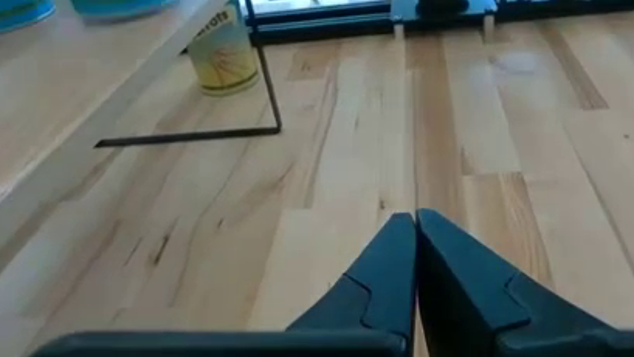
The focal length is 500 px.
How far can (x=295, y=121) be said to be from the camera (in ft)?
1.552

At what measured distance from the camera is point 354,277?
75mm

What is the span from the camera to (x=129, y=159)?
47.2 cm

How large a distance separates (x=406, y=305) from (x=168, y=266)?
0.308m

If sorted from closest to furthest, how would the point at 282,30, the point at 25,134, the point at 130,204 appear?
the point at 25,134, the point at 130,204, the point at 282,30

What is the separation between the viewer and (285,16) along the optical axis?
669 mm

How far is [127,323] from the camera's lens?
0.318 m

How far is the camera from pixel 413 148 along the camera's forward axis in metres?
0.408

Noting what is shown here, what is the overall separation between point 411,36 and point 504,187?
0.296 meters

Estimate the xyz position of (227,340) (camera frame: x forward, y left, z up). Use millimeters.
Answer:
(37, 6, -11)

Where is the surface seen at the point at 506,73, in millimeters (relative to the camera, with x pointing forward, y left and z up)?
(478, -188, 104)

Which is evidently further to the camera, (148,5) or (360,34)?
(360,34)

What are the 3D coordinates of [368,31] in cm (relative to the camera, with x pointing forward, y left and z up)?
(61.2, -6.4, 18.2)

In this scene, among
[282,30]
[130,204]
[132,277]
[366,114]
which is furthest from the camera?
[282,30]

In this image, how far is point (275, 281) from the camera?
1.056 feet

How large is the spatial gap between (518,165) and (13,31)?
35.6cm

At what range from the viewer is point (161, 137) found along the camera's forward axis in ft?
1.599

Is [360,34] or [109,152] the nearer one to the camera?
[109,152]

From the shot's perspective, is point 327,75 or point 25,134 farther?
point 327,75

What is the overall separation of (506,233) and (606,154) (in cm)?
11.7

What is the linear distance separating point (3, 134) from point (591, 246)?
12.14 inches

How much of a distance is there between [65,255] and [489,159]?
319mm

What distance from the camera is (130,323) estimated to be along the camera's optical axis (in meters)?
0.317
